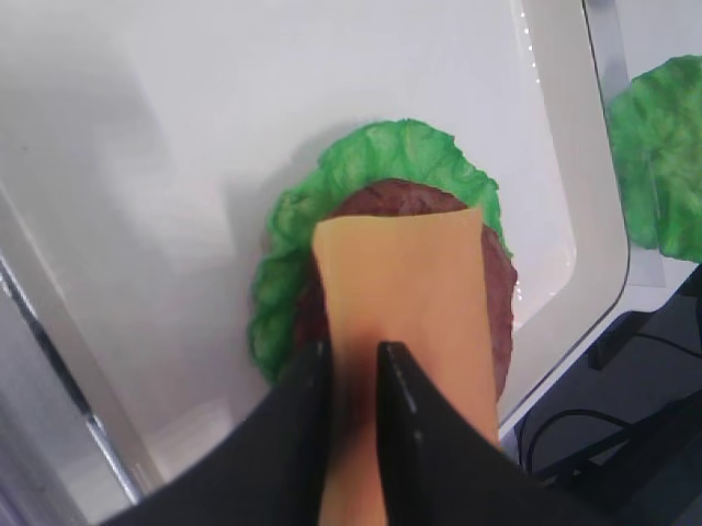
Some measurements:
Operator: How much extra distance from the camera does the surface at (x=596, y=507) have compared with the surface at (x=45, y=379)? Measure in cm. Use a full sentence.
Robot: With the surface at (x=45, y=379) set to zero depth, the surface at (x=596, y=507) sits at 29.7 centimetres.
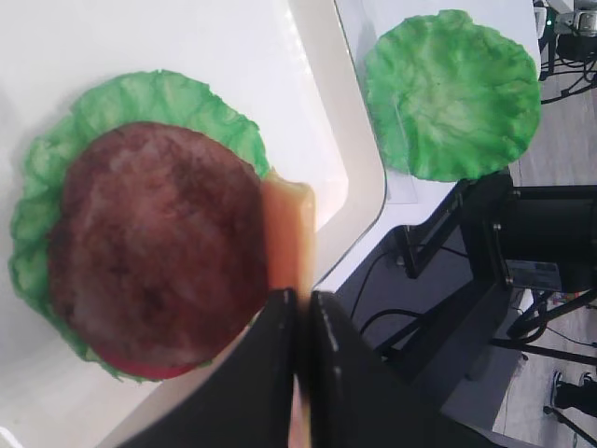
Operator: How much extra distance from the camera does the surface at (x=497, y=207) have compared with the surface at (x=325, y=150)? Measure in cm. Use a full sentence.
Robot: With the surface at (x=325, y=150) set to zero depth, the surface at (x=497, y=207) sits at 19.6 centimetres.
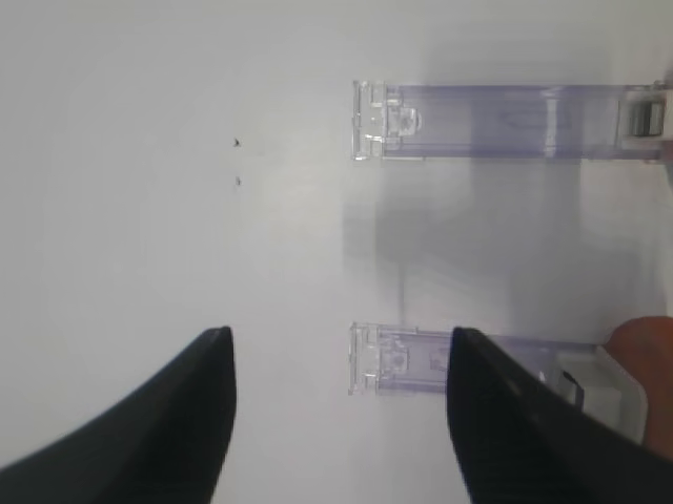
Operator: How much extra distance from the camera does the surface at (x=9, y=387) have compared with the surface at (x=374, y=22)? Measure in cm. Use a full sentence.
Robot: With the surface at (x=374, y=22) set to zero depth, the surface at (x=9, y=387) sits at 6.1 centimetres.
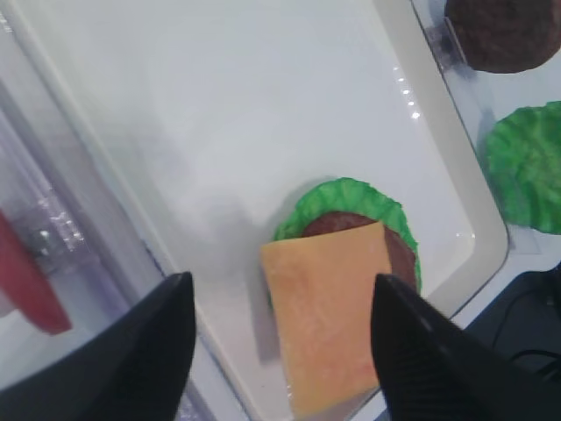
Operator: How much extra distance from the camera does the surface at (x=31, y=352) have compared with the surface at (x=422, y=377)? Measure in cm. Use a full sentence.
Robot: With the surface at (x=422, y=377) set to zero depth, the surface at (x=31, y=352) sits at 13.1 centimetres.
